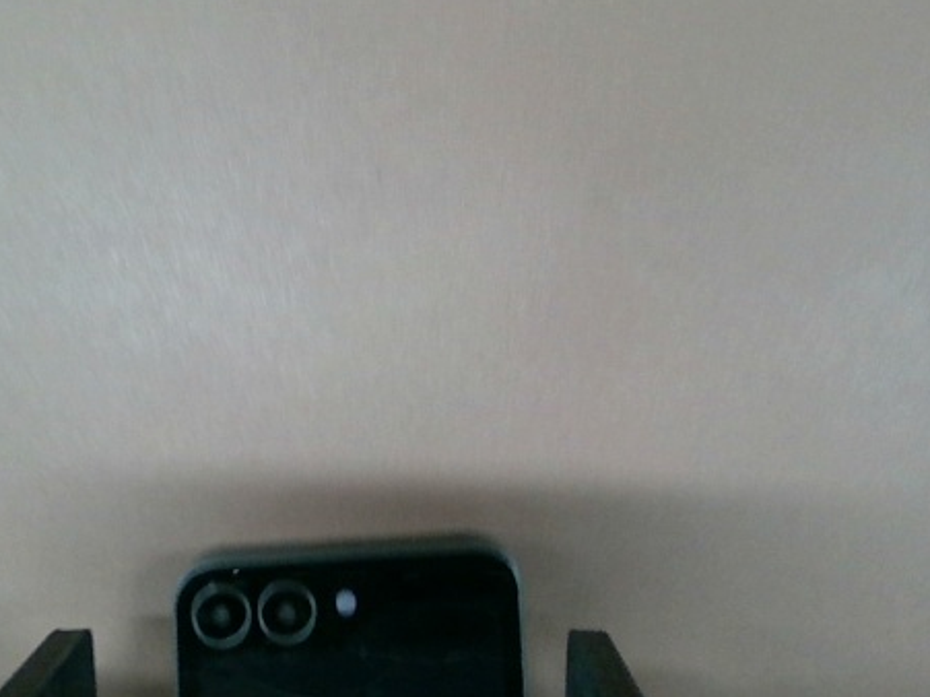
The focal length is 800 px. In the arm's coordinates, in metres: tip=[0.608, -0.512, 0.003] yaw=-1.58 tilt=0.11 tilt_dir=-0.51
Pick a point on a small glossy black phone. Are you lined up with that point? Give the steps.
Small glossy black phone: at (349, 687)
Where the gripper would land: (331, 649)
Gap right in the picture ≈ 0.004 m
Gap up in the picture ≈ -0.005 m
Picture right, in the arm's axes = (cos(yaw), sin(yaw)) = (cos(-1.58), sin(-1.58)) = (-0.009, -1.000)
Picture up, in the arm's axes = (-sin(yaw), cos(yaw)) = (1.000, -0.009)
Move = gap right × picture right + gap up × picture up = 0.004 × (-0.009, -1.000) + (-0.005) × (1.000, -0.009) = (-0.005, -0.004) m
Target = tip + move = (0.608, -0.512) + (-0.005, -0.004) = (0.603, -0.516) m
Length of the move = √((-0.005)² + (-0.004)²) = 0.006 m
Lined up (within 0.02 m)? 0.006 < 0.02, so yes
